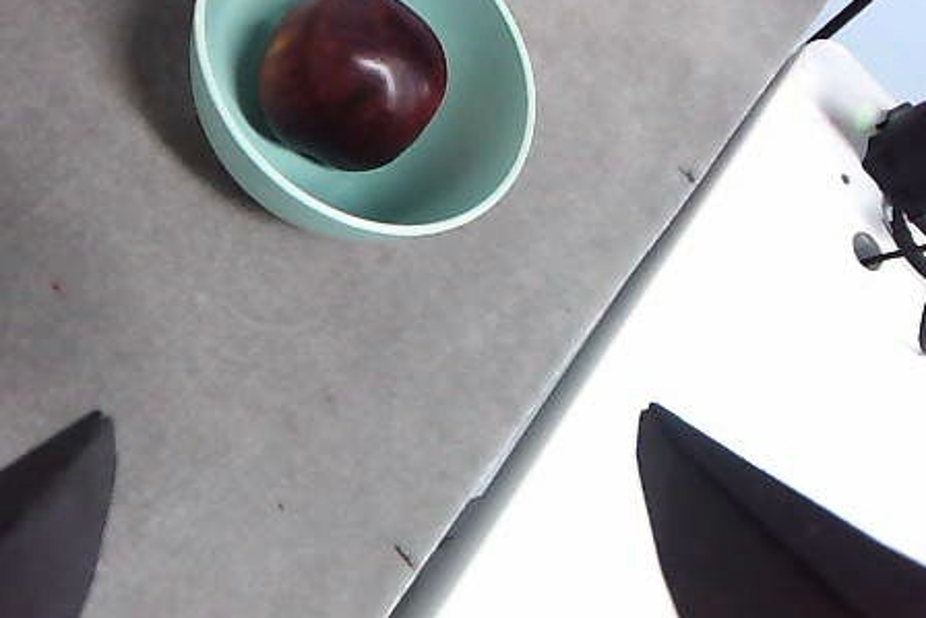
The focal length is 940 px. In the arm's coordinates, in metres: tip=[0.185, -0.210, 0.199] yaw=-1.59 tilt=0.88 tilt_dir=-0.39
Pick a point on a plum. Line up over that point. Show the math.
Plum: at (354, 77)
Spot straight below the gripper: (140, 557)
Gap right in the image ≈ 0.042 m
Gap up in the image ≈ 0.138 m
Image right, in the arm's axes = (cos(yaw), sin(yaw)) = (cos(-1.59), sin(-1.59)) = (-0.019, -1.000)
Image up, in the arm's axes = (-sin(yaw), cos(yaw)) = (1.000, -0.019)
Move = gap right × image right + gap up × image up = 0.042 × (-0.019, -1.000) + 0.138 × (1.000, -0.019) = (0.137, -0.045) m
Target = tip + move = (0.185, -0.210) + (0.137, -0.045) = (0.322, -0.255) m
Length of the move = √(0.137² + (-0.045)²) = 0.144 m
Already lined up (within 0.02 m)? 0.144 ≥ 0.02, so no
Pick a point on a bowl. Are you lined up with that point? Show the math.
Bowl: at (486, 52)
Spot straight below the gripper: (140, 557)
Gap right in the image ≈ 0.097 m
Gap up in the image ≈ 0.169 m
Image right, in the arm's axes = (cos(yaw), sin(yaw)) = (cos(-1.59), sin(-1.59)) = (-0.019, -1.000)
Image up, in the arm's axes = (-sin(yaw), cos(yaw)) = (1.000, -0.019)
Move = gap right × image right + gap up × image up = 0.097 × (-0.019, -1.000) + 0.169 × (1.000, -0.019) = (0.167, -0.100) m
Target = tip + move = (0.185, -0.210) + (0.167, -0.100) = (0.352, -0.310) m
Length of the move = √(0.167² + (-0.100)²) = 0.195 m
Lined up (within 0.02 m)? 0.195 ≥ 0.02, so no
